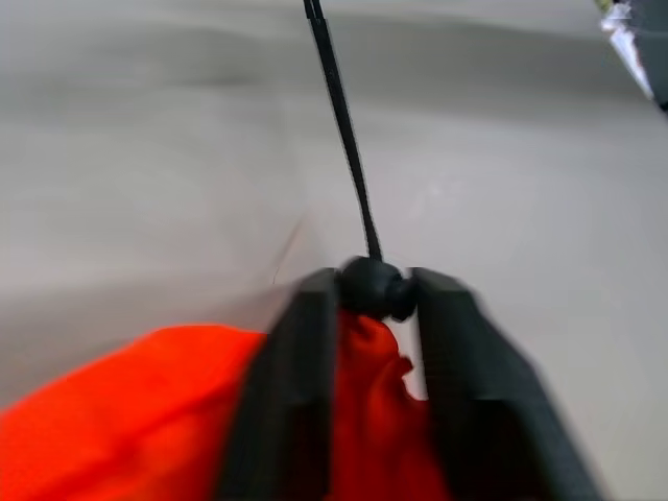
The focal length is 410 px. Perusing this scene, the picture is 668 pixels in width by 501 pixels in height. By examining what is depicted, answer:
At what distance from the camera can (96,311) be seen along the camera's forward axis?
4.00 inches

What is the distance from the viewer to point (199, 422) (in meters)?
0.08

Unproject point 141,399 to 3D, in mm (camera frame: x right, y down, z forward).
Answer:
(-38, 30, 81)

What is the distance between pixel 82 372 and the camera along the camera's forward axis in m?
0.08

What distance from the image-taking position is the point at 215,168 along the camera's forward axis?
0.435ft

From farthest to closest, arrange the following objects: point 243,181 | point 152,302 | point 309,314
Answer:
point 243,181 > point 152,302 > point 309,314

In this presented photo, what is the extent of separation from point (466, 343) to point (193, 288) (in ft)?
0.23

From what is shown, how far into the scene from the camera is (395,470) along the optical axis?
0.08 meters

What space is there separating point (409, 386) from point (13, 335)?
0.10m

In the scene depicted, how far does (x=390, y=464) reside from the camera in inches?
3.03

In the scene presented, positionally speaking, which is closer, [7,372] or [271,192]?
[7,372]

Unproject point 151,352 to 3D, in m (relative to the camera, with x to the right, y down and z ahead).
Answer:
(-0.039, 0.021, 0.087)

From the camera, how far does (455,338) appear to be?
72 millimetres

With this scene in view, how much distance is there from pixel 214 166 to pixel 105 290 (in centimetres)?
5.1

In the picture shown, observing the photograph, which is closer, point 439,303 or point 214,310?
point 439,303

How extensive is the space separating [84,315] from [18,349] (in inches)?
0.58

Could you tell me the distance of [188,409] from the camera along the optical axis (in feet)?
0.26

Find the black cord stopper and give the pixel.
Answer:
[371,287]
